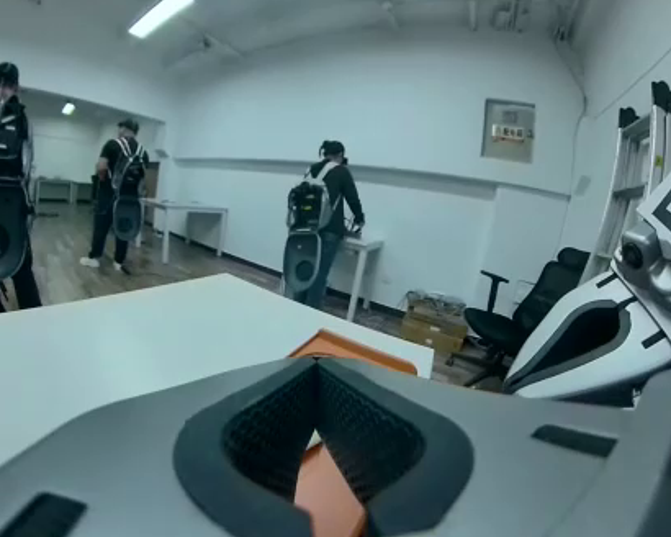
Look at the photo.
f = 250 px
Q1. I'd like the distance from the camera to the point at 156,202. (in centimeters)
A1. 267.0

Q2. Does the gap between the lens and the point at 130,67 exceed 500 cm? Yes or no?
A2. No.

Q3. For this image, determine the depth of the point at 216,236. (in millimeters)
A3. 3439

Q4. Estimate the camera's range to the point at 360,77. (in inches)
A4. 85.5

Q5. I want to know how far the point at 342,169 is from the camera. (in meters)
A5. 1.832

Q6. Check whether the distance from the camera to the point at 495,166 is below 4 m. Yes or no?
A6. Yes.

